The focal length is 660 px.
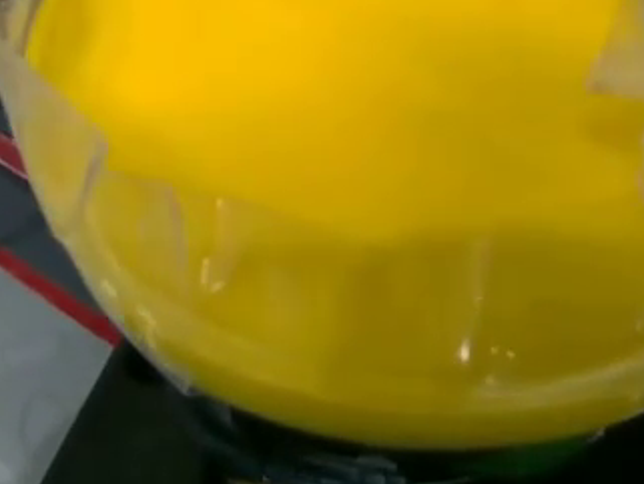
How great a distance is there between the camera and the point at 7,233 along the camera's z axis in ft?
4.201

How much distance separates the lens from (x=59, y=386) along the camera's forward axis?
123.6 centimetres

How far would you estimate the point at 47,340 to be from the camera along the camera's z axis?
127.5 centimetres

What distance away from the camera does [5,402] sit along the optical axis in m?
1.225

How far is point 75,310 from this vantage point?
123.9 cm
